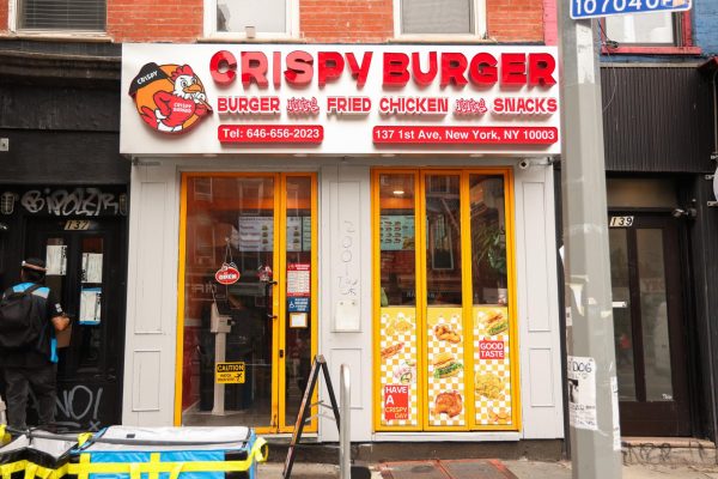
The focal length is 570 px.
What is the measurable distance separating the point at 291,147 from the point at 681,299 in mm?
4823

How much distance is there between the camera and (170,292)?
6.20 meters

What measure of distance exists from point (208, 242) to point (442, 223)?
8.82ft

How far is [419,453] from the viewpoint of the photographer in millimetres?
6113

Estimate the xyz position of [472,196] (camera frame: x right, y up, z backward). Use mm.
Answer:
(1309, 492, -6562)

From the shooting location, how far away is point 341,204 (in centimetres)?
636

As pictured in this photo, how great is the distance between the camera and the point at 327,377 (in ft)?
17.1

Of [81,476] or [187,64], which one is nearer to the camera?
[81,476]

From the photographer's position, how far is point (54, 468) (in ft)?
12.5

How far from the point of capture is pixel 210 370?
635cm

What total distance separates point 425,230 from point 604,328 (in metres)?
3.28

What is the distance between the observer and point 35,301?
567 centimetres

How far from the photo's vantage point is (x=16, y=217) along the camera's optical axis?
21.3 ft

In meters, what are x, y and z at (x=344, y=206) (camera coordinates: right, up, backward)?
(-0.17, 0.37, -6.36)

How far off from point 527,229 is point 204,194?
3.71 metres

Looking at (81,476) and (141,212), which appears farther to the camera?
(141,212)

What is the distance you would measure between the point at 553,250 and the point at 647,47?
2799mm

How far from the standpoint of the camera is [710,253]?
641 cm

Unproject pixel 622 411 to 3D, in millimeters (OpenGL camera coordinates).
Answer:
(3038, -1977, -6527)

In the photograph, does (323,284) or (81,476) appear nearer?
(81,476)

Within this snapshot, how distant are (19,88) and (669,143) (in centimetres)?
745
